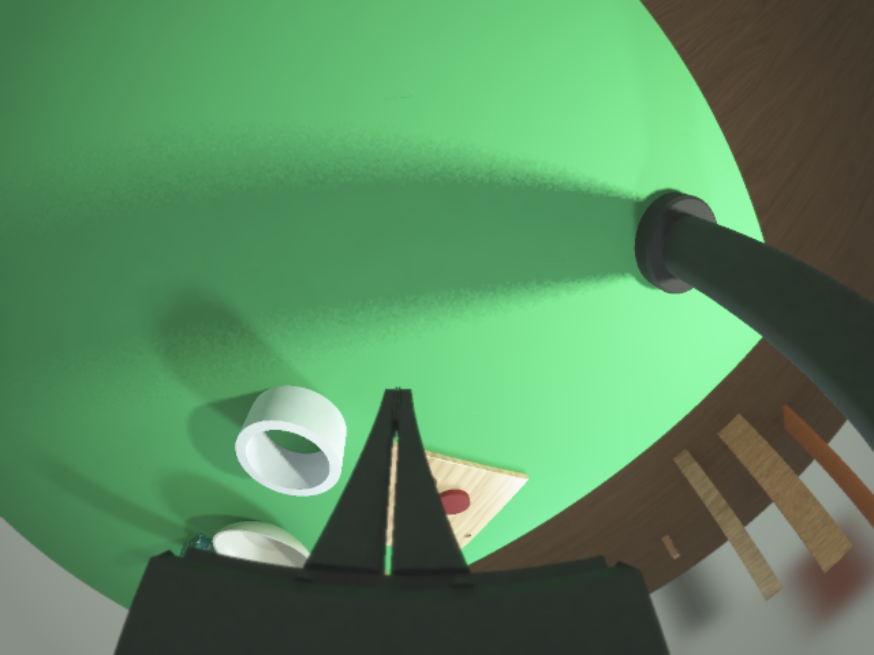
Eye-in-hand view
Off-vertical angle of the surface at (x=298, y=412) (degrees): 0 deg
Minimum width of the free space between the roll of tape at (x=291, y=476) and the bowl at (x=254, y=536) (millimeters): 107 mm
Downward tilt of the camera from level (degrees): 63 deg
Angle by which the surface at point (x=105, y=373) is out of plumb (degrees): 90 deg
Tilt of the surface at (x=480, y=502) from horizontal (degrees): 0 deg
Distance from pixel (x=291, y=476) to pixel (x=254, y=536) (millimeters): 199 mm
